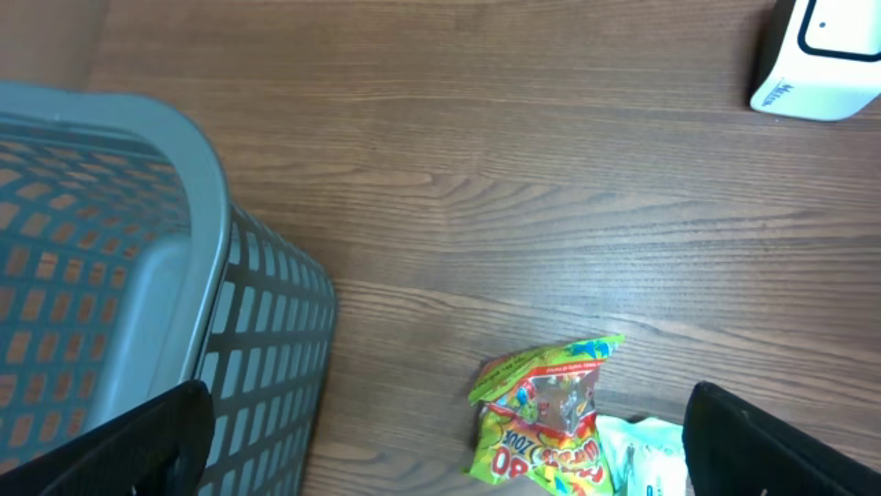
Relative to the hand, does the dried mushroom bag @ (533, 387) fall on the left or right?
right
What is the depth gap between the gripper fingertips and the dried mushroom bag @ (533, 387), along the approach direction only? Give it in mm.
222
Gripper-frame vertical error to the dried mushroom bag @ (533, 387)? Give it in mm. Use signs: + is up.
-204
